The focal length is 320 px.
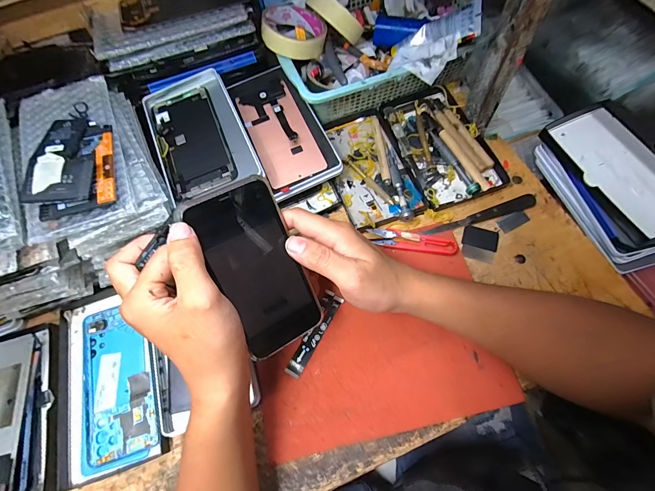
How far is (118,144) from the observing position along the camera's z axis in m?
0.317

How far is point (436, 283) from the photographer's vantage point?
29.1 cm

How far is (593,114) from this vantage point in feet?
1.353

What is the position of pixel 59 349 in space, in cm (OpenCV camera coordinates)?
(-30.2, 11.8, 36.2)

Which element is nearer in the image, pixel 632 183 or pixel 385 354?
pixel 385 354

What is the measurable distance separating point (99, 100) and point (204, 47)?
13.4 cm

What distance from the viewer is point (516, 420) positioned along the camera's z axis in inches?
18.12

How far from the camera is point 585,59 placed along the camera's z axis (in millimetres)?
570

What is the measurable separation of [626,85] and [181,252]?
2.276 feet

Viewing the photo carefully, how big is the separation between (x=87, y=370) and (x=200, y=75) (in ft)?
1.211

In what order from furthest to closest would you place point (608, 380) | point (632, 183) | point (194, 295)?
point (632, 183) → point (608, 380) → point (194, 295)

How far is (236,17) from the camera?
0.362 metres

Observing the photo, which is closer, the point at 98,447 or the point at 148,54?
the point at 98,447

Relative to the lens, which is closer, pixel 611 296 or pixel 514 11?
pixel 514 11

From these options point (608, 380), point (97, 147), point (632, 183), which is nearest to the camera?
point (608, 380)

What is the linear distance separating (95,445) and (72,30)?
46.8cm

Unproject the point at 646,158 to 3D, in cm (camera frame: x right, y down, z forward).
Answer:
(38.3, -10.4, 38.6)

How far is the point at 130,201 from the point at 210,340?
0.531 ft

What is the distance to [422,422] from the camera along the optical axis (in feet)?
1.029

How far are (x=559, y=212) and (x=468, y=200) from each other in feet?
0.349

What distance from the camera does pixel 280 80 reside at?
43.1cm

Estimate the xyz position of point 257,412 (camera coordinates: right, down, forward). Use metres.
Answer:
(-0.072, 0.172, 0.331)

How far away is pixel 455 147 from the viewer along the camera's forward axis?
0.418 m
